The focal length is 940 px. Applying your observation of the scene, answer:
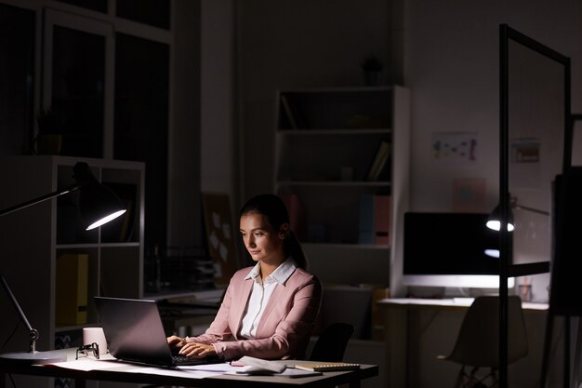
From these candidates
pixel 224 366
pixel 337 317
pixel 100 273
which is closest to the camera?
pixel 224 366

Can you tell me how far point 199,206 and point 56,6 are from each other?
1.77 meters

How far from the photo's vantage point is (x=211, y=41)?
689cm

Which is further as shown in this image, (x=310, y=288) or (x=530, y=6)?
(x=530, y=6)

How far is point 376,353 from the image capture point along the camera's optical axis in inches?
241

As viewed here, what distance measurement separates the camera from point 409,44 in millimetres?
6641

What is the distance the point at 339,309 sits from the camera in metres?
6.34

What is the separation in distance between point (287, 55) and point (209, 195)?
4.10 ft

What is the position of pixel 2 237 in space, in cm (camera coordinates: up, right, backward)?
(-22, -148, -480)

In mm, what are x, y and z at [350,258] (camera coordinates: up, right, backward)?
(-464, 434, -6766)

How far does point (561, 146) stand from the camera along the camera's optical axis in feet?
14.0

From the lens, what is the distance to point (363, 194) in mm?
6602

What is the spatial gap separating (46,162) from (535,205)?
2.52 m

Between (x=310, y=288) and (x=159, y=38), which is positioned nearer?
(x=310, y=288)

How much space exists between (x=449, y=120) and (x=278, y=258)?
114 inches

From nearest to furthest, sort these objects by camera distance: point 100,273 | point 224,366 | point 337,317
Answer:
point 224,366 < point 100,273 < point 337,317

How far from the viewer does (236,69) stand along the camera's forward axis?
718cm

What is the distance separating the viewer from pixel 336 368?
334 cm

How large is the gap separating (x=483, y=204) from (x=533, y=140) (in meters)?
2.30

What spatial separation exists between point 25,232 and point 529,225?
2537 millimetres

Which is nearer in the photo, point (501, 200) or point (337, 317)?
point (501, 200)

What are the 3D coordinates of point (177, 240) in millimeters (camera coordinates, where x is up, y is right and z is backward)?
(-336, -822, -6754)

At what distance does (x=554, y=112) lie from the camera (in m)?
4.39
